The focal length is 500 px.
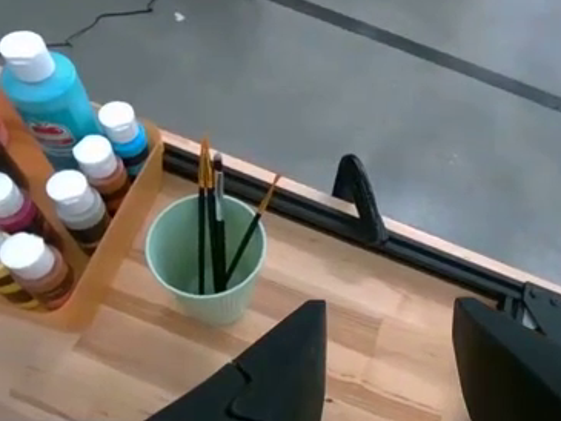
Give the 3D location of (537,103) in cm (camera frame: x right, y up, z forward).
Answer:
(95.3, 40.0, 175.1)

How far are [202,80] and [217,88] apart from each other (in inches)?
2.27

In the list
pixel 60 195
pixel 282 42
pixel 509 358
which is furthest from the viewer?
pixel 282 42

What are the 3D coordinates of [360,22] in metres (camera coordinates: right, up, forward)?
(0.307, 0.714, 1.892)

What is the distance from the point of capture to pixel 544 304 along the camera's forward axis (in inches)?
17.04

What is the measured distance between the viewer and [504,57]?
1.86m

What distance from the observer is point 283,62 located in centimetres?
176.0

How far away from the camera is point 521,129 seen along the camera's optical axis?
168.4 cm

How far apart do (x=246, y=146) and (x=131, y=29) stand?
2.007 feet

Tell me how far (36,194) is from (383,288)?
1.095ft

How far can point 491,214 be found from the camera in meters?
1.50

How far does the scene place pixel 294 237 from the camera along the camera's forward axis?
0.48 m

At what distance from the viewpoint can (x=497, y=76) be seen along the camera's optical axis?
1.80 metres

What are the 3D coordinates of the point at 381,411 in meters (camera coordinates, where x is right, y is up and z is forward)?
(0.086, -0.170, 0.408)

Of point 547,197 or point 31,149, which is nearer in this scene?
point 31,149

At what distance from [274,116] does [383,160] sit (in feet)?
1.25

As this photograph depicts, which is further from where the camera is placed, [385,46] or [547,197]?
[385,46]

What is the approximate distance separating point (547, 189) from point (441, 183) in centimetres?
37.3

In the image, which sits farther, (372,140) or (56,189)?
(372,140)

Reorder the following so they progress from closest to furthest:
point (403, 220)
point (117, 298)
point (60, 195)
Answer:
point (60, 195) < point (117, 298) < point (403, 220)

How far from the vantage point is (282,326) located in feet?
0.29

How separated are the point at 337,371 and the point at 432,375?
86 millimetres

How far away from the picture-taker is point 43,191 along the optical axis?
0.49 m
